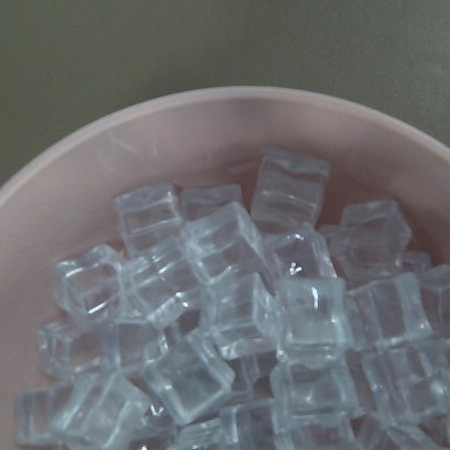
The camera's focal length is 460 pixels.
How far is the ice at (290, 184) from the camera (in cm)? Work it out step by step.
Real span: about 2.8 cm
Endpoints: (280, 231), (297, 156)
Apparent span = sqrt((297 - 280)^2 + (231 - 156)^2) = 77 px
Depth = focal length * real span / apparent span = 460 * 2.8 / 77 = 16.7 cm
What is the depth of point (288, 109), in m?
0.141
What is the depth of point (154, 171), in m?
0.166
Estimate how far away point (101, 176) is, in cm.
15.5
